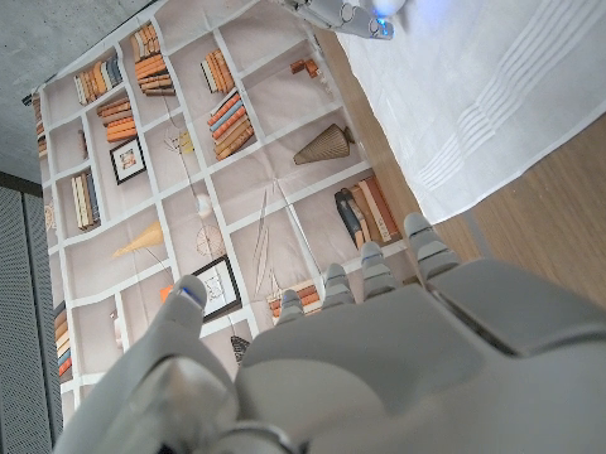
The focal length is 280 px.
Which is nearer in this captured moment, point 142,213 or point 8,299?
point 142,213

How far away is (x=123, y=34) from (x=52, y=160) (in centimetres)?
40.8

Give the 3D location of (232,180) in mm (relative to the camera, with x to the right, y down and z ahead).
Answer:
(-164, -97, 638)

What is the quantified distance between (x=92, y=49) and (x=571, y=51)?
1.13 m

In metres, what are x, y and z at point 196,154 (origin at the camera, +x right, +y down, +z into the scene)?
(-0.264, -0.163, 0.672)

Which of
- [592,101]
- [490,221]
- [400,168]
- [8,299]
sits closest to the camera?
[592,101]

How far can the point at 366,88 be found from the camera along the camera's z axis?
463 millimetres

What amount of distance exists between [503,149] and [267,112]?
1.753 ft

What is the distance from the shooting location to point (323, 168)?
2.015 feet

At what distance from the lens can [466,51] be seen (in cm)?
23.1

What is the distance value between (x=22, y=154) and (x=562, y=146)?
1776mm

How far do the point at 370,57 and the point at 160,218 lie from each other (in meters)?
0.53

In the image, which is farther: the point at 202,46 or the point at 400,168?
the point at 202,46

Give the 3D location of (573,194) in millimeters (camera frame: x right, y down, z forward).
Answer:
(163, -17, 187)

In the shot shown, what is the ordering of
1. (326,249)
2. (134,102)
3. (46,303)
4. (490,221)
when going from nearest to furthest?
(490,221)
(326,249)
(134,102)
(46,303)

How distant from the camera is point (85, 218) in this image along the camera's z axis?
684 mm

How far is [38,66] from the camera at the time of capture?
0.92 meters

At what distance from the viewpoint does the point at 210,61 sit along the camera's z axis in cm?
73.3

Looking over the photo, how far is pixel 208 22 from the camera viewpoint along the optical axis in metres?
0.77

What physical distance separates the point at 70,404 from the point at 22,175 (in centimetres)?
126.9

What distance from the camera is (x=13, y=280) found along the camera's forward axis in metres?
1.11

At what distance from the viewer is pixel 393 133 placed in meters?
0.42

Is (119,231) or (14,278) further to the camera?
(14,278)
